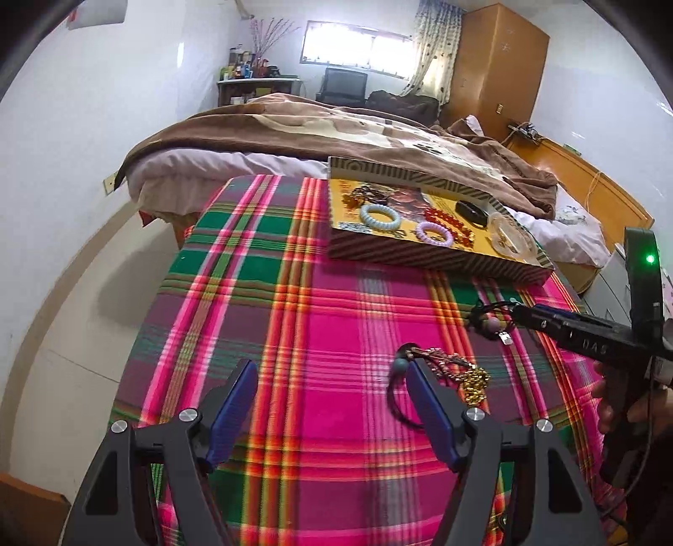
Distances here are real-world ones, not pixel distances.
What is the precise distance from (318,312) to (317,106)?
126.0 cm

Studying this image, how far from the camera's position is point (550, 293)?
28.7cm

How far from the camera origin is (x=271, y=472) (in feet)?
0.393

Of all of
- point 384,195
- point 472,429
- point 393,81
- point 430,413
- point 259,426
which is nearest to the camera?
point 472,429

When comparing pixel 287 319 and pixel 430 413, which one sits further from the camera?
pixel 287 319

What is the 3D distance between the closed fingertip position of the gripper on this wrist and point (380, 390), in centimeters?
5.9

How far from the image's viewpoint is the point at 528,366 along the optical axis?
0.639 ft

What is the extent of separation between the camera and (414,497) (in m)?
0.116

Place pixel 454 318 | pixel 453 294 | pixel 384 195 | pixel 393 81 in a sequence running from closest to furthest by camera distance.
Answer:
pixel 454 318 < pixel 453 294 < pixel 384 195 < pixel 393 81

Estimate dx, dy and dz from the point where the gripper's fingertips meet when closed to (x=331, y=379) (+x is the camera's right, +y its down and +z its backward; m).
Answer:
(-0.001, 0.023, -0.039)

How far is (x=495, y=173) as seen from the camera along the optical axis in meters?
1.036

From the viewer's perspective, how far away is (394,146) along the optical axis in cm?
83.4

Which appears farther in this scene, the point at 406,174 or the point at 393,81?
the point at 393,81

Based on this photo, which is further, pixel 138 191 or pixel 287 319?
pixel 138 191

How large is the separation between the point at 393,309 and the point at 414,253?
6.8 centimetres

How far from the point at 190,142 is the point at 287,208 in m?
0.448

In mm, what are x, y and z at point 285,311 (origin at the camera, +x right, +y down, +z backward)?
(-38, 14, -203)

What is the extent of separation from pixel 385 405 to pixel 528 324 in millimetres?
174

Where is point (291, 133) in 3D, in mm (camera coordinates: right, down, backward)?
(-135, -520, -715)

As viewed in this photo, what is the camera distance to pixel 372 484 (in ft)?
0.398

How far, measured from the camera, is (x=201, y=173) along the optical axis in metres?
0.512

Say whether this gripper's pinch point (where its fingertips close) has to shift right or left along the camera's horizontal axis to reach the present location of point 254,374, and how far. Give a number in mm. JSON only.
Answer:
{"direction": "left", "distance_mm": 37}

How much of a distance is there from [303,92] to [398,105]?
3.181 ft

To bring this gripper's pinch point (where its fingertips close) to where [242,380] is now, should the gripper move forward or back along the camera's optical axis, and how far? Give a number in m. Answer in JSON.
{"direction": "back", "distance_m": 0.031}

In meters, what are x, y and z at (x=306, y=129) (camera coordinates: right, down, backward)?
(-0.091, -0.570, -0.764)

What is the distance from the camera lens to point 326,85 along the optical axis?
193.7 centimetres

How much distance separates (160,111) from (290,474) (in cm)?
191.5
